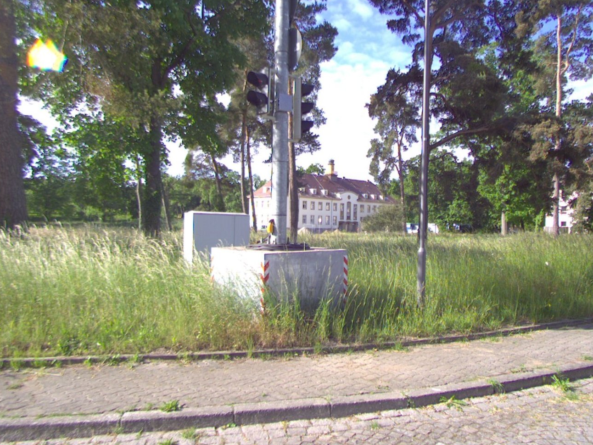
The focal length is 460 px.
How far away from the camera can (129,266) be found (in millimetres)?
6803

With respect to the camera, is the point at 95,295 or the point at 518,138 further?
the point at 518,138

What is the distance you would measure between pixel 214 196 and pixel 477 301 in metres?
51.8

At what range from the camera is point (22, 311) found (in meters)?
5.22

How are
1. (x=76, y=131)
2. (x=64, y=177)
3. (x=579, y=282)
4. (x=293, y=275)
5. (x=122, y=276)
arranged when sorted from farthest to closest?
(x=64, y=177) > (x=76, y=131) > (x=579, y=282) > (x=122, y=276) > (x=293, y=275)

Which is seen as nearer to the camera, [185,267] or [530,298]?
[185,267]

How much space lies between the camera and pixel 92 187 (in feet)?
60.1

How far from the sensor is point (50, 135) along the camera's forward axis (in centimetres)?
1524

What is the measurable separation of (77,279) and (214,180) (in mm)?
56745

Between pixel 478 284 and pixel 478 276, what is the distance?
0.24m

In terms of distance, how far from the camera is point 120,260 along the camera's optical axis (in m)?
6.71

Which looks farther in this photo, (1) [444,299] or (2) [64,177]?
(2) [64,177]

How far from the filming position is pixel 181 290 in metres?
5.88

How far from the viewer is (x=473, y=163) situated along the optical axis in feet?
70.9

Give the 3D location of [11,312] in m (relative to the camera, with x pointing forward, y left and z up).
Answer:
(5.32, 3.26, -1.00)

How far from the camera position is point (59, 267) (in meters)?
6.55

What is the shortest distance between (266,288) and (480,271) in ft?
14.9

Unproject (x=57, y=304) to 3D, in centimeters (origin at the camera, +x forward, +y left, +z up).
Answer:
(559, 288, -95)

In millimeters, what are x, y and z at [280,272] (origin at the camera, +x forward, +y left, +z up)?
(5561, 194, -585)

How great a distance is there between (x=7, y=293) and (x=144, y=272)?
167 centimetres

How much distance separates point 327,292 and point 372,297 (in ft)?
2.57

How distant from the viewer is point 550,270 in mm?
8463

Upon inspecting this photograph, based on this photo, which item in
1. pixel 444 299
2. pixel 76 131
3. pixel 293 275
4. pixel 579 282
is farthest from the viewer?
pixel 76 131
